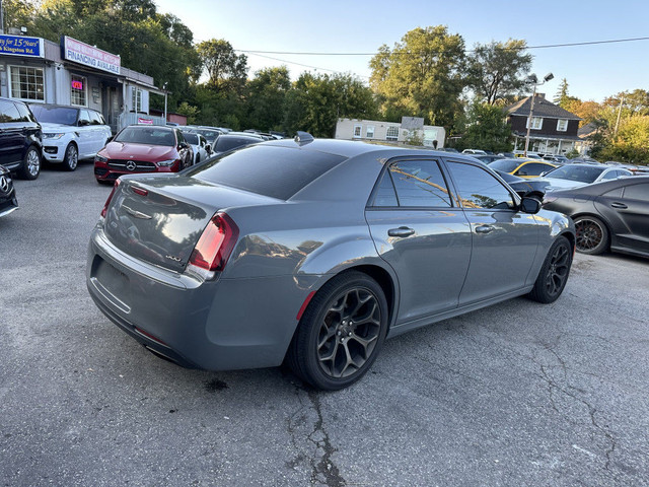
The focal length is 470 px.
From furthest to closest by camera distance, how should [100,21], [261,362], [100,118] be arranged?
[100,21]
[100,118]
[261,362]

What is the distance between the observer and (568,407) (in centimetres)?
306

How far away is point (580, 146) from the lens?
74.7 meters

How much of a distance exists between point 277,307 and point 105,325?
1755 mm

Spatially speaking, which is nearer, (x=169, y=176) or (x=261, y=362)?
(x=261, y=362)

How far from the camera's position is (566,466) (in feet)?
8.13

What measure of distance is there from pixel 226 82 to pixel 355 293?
76.9 metres

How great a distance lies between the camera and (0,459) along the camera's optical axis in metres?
2.15

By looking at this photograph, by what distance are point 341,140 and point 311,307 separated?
170 cm

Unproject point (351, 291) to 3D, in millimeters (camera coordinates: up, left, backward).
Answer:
(-295, -165, -2906)

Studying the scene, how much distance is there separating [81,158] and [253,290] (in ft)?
42.9

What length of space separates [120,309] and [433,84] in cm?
6106

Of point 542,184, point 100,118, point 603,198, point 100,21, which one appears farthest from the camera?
point 100,21

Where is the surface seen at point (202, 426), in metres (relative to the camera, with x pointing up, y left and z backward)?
(-0.98, 0.65, -2.53)

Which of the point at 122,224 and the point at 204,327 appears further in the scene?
the point at 122,224

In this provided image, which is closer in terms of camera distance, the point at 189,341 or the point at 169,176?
the point at 189,341

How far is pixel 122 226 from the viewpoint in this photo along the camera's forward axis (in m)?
2.98

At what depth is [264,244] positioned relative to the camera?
8.24ft

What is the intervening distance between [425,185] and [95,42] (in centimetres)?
5023

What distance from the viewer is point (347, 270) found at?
287 centimetres

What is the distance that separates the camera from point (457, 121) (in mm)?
48688

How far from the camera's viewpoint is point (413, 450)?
2480mm

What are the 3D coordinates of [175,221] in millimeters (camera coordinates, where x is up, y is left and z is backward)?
(122, 831, -2650)
